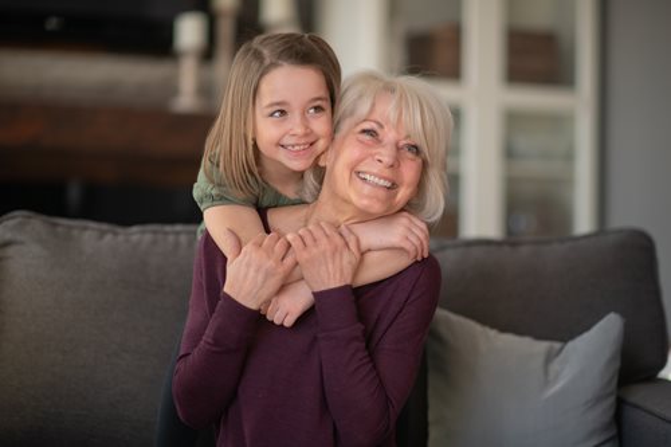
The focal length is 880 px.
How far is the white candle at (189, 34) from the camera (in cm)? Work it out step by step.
Endpoints: (191, 11), (191, 52)
Physical span ≈ 19.5 cm
Span in pixels = 52 - 11 = 41 px
Depth = focal length * physical span / span in pixels = 880 * 19.5 / 41 = 418.5 cm
